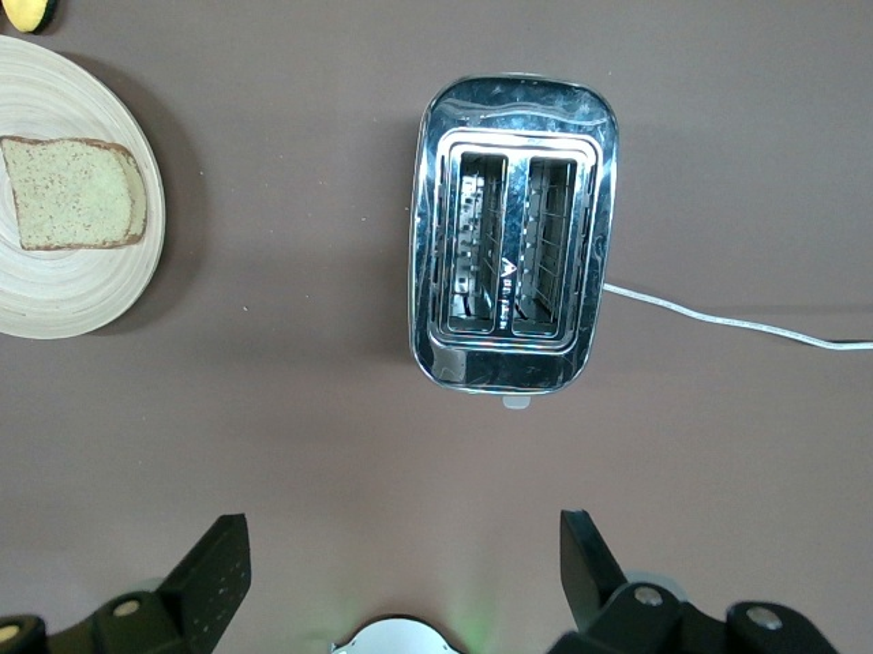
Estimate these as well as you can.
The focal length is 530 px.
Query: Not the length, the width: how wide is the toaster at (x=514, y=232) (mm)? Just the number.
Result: 154
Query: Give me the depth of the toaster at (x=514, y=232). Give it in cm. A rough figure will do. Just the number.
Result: 41
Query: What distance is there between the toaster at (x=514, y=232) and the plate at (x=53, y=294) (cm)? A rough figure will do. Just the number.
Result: 52
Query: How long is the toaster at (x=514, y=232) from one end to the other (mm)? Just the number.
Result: 245
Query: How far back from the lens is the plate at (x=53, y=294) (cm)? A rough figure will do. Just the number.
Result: 58
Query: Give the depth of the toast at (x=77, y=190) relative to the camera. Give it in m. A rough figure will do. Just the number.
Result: 0.55
